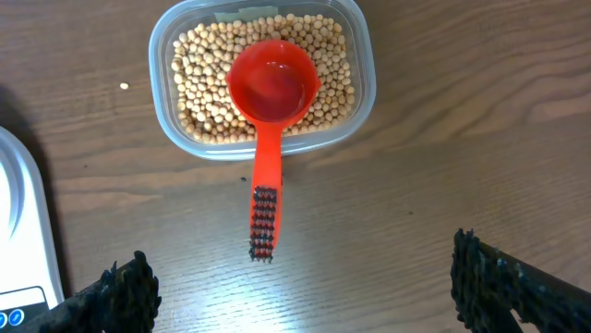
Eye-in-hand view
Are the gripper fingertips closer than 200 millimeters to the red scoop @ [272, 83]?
yes
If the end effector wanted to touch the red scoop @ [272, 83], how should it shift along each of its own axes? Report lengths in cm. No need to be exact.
left 2 centimeters, then up 3 centimeters, then forward 16 centimeters
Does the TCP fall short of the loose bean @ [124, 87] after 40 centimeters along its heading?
no
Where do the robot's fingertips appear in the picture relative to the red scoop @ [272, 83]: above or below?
below
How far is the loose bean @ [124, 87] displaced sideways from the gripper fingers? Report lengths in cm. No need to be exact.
left 16 centimeters
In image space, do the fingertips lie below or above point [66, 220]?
below
